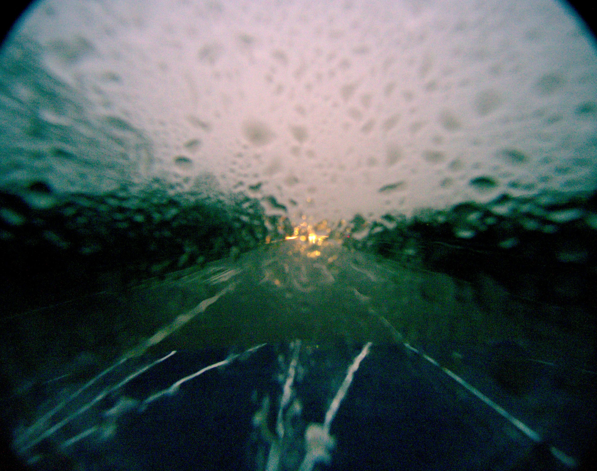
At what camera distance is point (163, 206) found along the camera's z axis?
4276 centimetres

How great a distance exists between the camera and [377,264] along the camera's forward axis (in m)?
11.8

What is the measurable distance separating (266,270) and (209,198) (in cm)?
5716

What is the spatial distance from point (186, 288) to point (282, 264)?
20.6 feet

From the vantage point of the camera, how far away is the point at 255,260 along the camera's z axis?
50.2ft

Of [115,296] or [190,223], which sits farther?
[190,223]

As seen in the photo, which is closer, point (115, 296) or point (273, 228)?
point (115, 296)

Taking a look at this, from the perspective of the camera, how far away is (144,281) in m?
9.18

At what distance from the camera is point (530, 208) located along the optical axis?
22.6m

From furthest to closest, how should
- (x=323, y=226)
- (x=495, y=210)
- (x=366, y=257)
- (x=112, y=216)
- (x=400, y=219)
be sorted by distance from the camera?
1. (x=400, y=219)
2. (x=495, y=210)
3. (x=366, y=257)
4. (x=112, y=216)
5. (x=323, y=226)

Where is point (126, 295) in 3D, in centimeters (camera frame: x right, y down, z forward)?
(-557, 184, 675)

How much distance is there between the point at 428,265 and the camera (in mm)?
10078

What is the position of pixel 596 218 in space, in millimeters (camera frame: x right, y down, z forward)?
(20638, -1315, 14566)

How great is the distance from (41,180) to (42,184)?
34cm

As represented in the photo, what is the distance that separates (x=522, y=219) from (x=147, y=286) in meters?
34.7

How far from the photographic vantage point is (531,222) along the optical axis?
2117 cm

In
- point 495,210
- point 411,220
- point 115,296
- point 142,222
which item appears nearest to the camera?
point 115,296

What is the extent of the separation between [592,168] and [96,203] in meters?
34.7

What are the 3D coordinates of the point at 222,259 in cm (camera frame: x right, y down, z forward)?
(-630, 180, 1701)

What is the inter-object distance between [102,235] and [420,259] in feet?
53.4

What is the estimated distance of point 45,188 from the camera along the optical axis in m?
17.5

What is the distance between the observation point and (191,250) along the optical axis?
68.4ft

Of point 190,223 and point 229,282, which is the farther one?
point 190,223
